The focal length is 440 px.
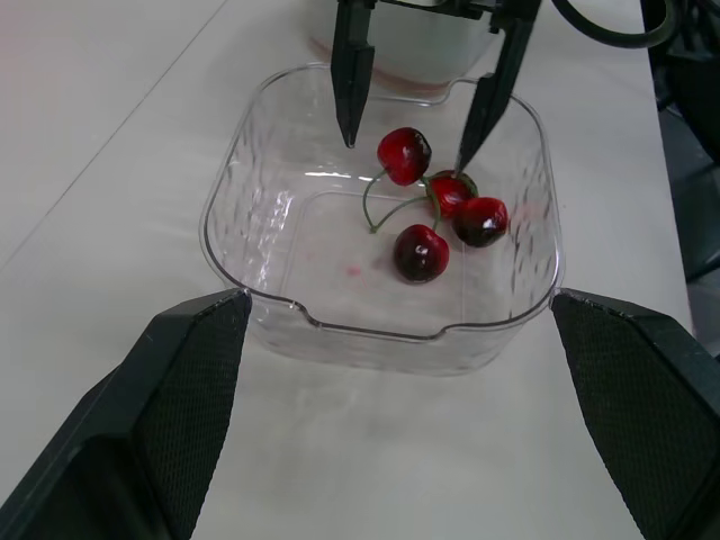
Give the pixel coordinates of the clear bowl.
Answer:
(224,215)

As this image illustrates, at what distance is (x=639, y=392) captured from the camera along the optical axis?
7.1 centimetres

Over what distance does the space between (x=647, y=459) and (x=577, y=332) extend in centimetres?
2.8

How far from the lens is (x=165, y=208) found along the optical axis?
275 millimetres

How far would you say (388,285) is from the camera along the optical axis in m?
0.26

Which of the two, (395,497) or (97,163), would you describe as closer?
(395,497)

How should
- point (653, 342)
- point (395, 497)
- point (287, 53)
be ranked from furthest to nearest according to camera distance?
point (287, 53)
point (395, 497)
point (653, 342)

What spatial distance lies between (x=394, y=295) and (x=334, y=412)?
0.241 ft

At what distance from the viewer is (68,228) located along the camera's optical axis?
0.26 metres

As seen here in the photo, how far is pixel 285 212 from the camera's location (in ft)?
0.92

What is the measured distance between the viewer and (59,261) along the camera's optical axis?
0.25 m

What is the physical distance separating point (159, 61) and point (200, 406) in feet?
1.21

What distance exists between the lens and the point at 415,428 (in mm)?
211

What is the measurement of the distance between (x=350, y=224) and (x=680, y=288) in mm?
204

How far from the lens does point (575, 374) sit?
9.2cm

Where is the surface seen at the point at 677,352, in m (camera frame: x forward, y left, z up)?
(0.067, -0.048, -0.013)

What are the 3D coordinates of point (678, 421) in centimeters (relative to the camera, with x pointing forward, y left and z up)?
(6.3, -4.5, -2.2)

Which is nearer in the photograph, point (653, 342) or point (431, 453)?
point (653, 342)
